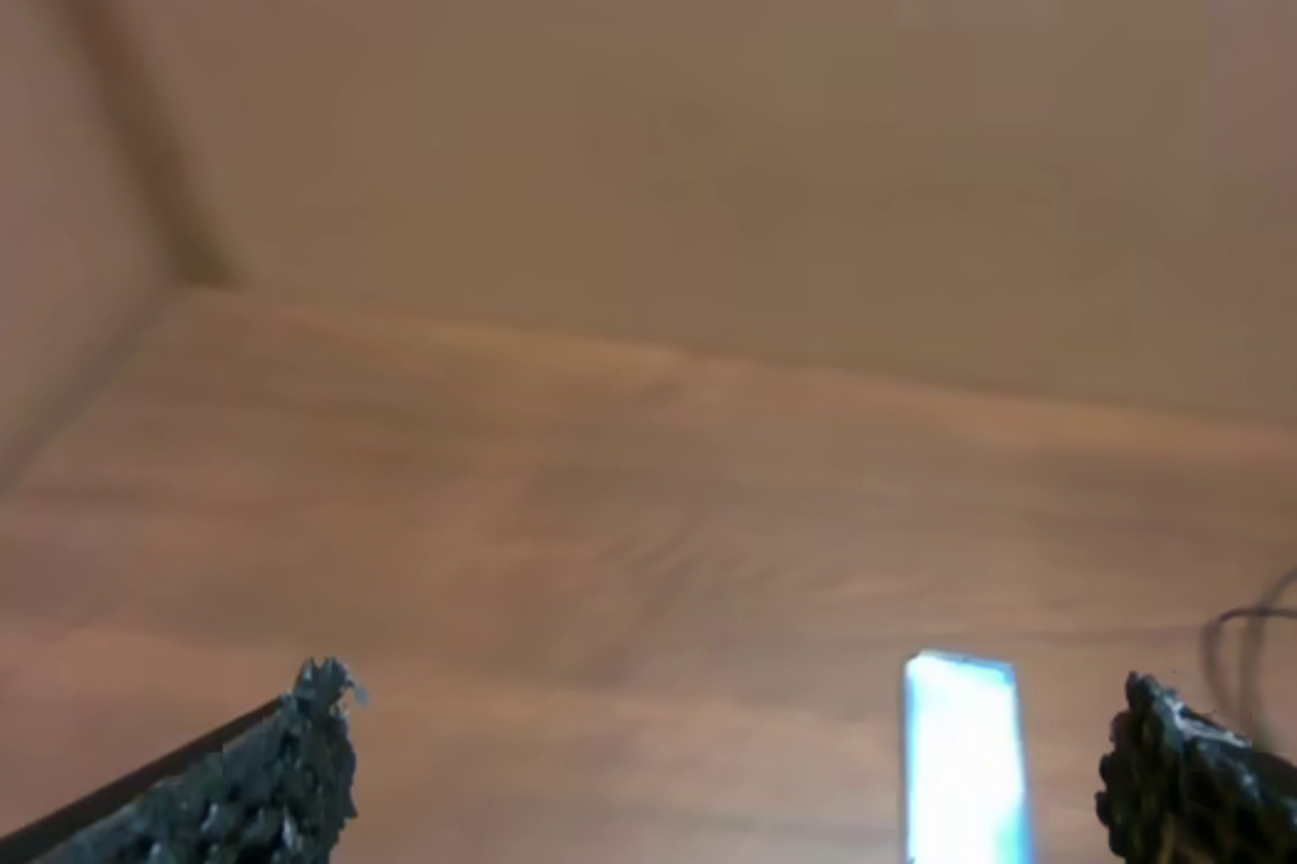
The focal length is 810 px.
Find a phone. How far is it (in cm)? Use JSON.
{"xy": [966, 795], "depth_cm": 53.1}
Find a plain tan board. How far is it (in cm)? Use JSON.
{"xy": [58, 268], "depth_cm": 66.2}
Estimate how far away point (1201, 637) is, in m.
0.641
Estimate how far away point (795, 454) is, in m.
0.730
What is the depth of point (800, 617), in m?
0.614
